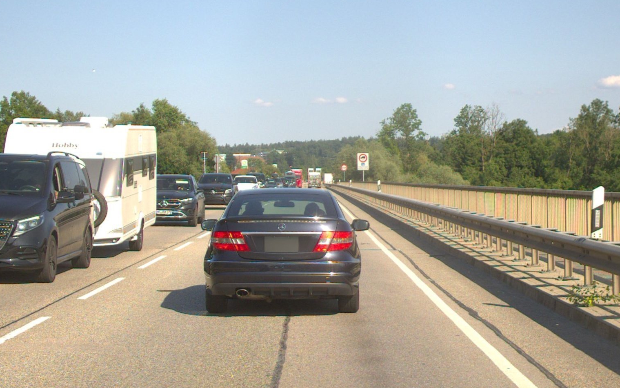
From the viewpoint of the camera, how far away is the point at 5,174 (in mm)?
21840

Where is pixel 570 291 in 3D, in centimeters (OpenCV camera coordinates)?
(291, 108, 1561)

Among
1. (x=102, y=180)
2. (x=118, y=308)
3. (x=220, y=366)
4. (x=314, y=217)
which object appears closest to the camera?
(x=220, y=366)

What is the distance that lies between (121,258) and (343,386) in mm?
14774

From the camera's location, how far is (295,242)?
14.2m

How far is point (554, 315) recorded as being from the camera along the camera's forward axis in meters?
14.5

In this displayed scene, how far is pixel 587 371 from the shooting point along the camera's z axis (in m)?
10.5

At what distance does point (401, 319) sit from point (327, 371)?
3.65 meters

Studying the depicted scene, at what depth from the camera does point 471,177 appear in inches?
1650

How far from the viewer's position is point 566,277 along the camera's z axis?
1734 centimetres

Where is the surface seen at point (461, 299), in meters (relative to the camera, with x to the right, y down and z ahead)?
(1.78, 1.23, 16.36)

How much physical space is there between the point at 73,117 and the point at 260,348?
20.3 meters

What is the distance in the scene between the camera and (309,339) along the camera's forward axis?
41.2ft

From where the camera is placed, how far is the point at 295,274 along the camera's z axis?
1418cm

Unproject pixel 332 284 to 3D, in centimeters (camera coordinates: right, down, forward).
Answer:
(22, 90, 1411)

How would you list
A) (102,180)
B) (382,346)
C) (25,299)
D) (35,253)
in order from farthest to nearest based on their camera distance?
1. (102,180)
2. (35,253)
3. (25,299)
4. (382,346)

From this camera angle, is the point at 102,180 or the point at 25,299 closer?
the point at 25,299

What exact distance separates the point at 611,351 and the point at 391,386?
2.64 meters

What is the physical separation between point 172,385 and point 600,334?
180 inches

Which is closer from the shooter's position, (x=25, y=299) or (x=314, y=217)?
(x=314, y=217)

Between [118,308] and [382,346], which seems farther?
[118,308]

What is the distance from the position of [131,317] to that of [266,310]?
1.51 metres

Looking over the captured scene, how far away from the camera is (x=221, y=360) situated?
11279mm
